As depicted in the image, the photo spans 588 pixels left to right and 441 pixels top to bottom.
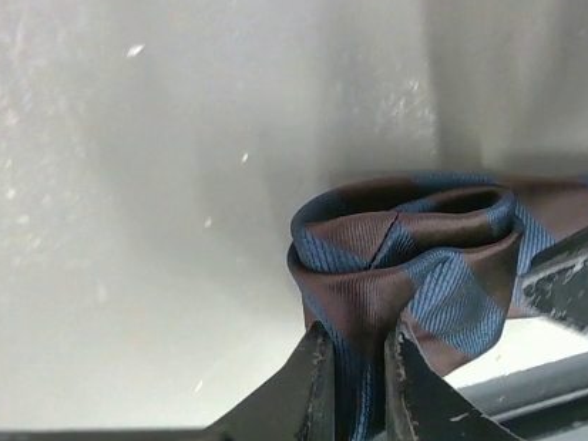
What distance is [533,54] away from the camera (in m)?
0.168

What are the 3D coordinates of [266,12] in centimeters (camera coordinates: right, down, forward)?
(-0.7, -5.6, 15.5)

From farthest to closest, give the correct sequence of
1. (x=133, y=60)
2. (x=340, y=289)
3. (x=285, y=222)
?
(x=285, y=222)
(x=133, y=60)
(x=340, y=289)

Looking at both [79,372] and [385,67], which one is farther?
[79,372]

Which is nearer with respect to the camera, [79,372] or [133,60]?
[133,60]

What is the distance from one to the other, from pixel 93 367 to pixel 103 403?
1.5cm

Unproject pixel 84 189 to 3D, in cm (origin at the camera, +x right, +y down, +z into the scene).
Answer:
(-5.9, -0.8, 16.6)

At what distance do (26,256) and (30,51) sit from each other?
5.8 centimetres

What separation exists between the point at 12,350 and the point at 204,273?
0.211 feet

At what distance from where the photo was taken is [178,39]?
0.509 feet

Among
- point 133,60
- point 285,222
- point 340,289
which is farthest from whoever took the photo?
point 285,222

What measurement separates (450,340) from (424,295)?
0.024 meters

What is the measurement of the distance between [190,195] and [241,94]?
0.109 ft

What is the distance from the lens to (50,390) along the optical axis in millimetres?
188

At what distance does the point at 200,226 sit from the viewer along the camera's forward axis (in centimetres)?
17.4

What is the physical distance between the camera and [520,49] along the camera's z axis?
167mm

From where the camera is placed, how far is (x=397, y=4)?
0.159 meters

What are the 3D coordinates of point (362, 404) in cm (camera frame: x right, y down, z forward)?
(1.6, 4.2, 12.4)

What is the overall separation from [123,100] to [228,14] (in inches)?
1.44

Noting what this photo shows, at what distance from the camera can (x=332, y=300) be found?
0.122m

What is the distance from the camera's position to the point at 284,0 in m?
0.155

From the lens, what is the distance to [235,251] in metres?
0.179
